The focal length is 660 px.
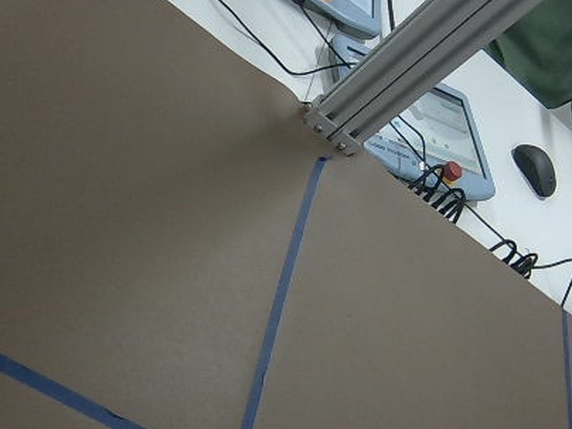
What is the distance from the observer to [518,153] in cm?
120.7

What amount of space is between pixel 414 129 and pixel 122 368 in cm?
65.4

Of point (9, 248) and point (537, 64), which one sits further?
point (537, 64)

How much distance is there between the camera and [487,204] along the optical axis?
1072 mm

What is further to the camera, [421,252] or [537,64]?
[537,64]

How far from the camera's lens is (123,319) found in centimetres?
46.1

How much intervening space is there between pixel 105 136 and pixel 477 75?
945 mm

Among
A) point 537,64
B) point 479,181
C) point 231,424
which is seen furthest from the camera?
point 537,64

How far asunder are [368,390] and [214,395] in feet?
0.516

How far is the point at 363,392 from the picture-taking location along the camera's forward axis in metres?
0.565

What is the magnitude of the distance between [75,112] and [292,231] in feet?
0.701

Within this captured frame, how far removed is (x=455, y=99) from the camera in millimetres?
1105

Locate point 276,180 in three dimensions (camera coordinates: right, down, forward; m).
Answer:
(-0.009, -0.032, 0.627)

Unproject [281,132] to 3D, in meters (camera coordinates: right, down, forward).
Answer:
(-0.005, -0.083, 0.664)

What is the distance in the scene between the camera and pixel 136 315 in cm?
46.9

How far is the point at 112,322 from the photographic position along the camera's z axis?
1.493 feet

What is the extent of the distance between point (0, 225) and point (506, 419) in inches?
20.19

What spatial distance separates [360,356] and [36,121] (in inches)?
13.06

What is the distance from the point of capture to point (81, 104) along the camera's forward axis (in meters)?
0.530

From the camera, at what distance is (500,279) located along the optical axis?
2.577 feet

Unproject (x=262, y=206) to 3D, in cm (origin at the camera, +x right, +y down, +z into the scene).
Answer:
(-2.1, -0.8, 59.9)

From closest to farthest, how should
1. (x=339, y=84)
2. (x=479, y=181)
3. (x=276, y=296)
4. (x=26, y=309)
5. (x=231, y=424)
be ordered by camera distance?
(x=26, y=309)
(x=231, y=424)
(x=276, y=296)
(x=339, y=84)
(x=479, y=181)

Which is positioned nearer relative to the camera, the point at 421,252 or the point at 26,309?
the point at 26,309
